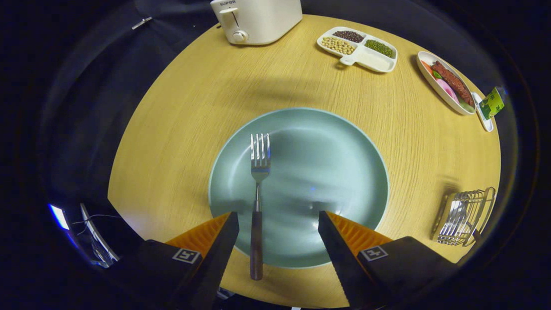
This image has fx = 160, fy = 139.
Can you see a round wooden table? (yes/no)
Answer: Yes
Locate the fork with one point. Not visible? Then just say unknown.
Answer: (256, 200)
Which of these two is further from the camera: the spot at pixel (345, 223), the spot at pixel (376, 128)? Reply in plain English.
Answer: The spot at pixel (376, 128), I'd say.
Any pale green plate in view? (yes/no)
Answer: Yes
